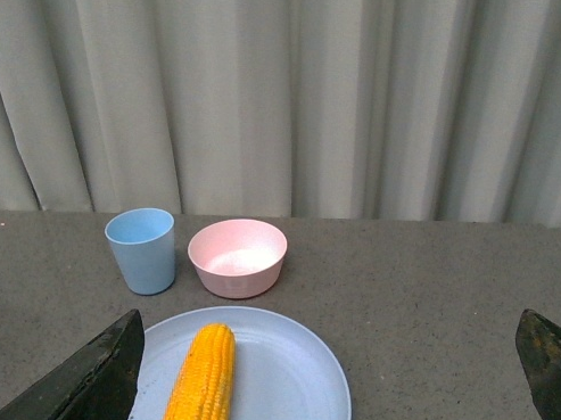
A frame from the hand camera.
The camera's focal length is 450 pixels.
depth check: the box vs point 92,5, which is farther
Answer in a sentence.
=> The camera can't see the box from here.
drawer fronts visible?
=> No
